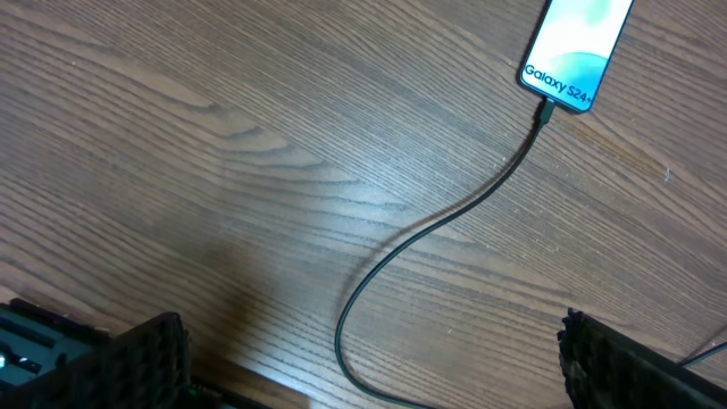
Which object has the greater depth, the point at (508, 387) or the point at (27, 370)? Answer in a sentence.
Between the point at (508, 387) and the point at (27, 370), the object deeper in the scene is the point at (508, 387).
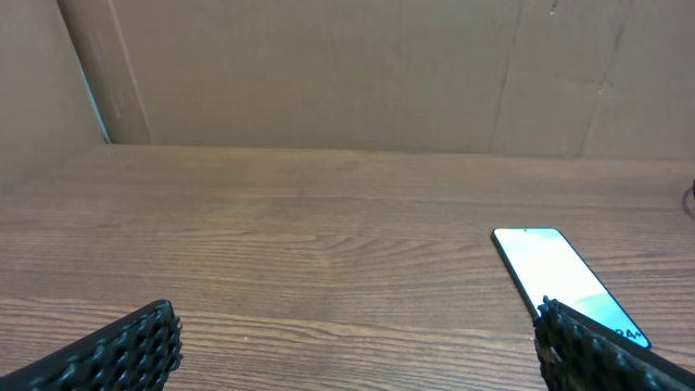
Which object has the greater depth, the point at (251, 176) or the point at (43, 339)? Answer in a sentence.
Between the point at (251, 176) and the point at (43, 339), the object deeper in the scene is the point at (251, 176).
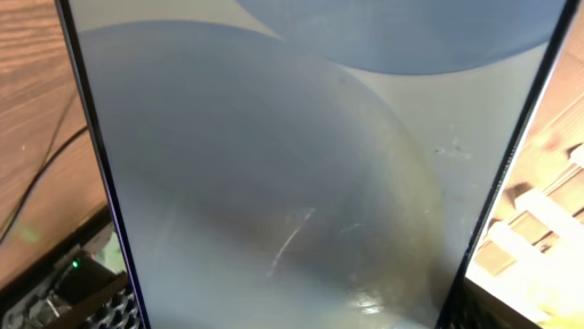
Which object has the greater depth, the point at (207, 323) or the point at (152, 149)? Answer in a sentence.
Between the point at (207, 323) and the point at (152, 149), the object deeper in the scene is the point at (207, 323).
